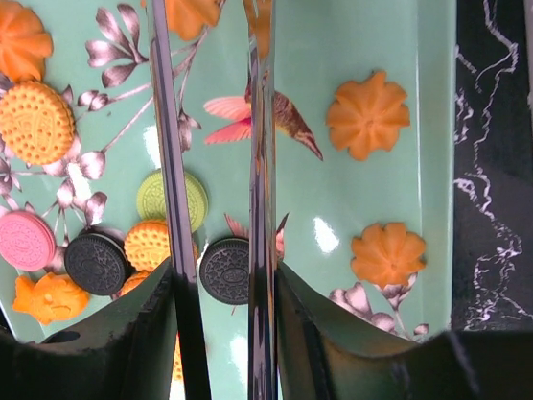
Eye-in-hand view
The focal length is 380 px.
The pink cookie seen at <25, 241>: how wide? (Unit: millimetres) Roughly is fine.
44 millimeters
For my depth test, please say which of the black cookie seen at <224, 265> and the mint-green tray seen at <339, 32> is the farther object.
the black cookie
